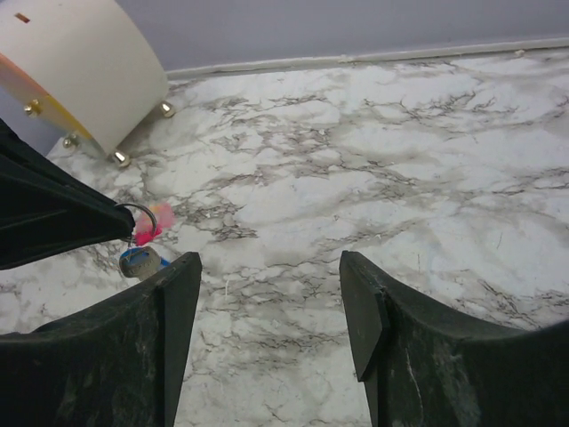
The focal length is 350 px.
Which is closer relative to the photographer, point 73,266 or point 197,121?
point 73,266

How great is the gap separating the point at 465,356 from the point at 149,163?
2.043 feet

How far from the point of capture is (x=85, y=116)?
0.502 m

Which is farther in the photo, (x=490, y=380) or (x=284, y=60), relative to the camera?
(x=284, y=60)

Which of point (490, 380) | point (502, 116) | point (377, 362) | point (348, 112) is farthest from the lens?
point (348, 112)

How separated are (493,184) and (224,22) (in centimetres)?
52.0

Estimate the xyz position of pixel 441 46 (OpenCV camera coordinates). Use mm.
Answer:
(242, -262, 540)

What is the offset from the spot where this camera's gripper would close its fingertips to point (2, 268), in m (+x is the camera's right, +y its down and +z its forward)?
(-0.154, 0.012, 0.046)

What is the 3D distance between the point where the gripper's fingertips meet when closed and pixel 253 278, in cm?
28.3

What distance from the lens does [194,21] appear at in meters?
0.640

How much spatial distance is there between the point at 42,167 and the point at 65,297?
0.381 metres

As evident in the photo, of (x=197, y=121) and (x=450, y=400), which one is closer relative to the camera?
(x=450, y=400)

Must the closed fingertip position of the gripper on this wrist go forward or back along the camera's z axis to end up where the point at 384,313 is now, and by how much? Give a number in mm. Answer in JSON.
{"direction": "back", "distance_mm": 59}

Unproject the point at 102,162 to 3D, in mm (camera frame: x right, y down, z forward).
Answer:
(-343, -99, 650)

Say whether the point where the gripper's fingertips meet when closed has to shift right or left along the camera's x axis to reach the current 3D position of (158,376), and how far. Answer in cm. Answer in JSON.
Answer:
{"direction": "left", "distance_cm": 2.9}

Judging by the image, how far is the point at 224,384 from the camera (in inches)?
14.51

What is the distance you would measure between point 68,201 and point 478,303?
35.0 cm

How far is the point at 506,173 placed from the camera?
0.395 metres

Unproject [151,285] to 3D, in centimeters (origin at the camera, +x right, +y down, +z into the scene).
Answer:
(-4.1, 2.1, 10.5)

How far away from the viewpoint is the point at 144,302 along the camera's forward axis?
9.2 centimetres

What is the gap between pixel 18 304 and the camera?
525 mm

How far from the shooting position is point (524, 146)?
0.406 m

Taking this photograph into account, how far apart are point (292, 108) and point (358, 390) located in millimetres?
416

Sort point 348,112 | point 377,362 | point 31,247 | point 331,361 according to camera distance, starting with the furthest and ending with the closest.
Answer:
point 348,112 > point 331,361 > point 31,247 > point 377,362

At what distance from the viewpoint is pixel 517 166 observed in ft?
1.296

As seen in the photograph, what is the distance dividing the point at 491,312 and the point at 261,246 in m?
0.258

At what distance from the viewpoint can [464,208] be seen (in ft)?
1.275
